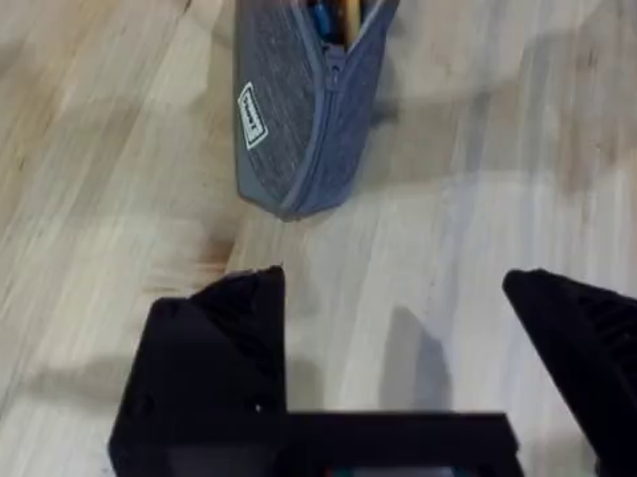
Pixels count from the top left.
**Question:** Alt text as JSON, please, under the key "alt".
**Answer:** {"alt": "A dark gripper above a pale wooden surface with a partly open grey-blue pencil case"}

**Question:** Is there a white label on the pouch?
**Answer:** Yes, there is a small label with white markings on its side.

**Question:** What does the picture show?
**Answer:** A view from a gripper shows its black fingers over a pale wooden surface, with a grey-blue zipped pouch holding some pen-like items at the top.

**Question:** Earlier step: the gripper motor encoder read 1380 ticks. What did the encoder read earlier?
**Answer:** The gripper motor encoder read 1380 ticks.

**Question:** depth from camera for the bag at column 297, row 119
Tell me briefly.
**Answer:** 270 mm from the camera.

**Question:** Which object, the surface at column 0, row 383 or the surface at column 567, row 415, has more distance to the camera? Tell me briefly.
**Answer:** Farther: the surface at column 567, row 415

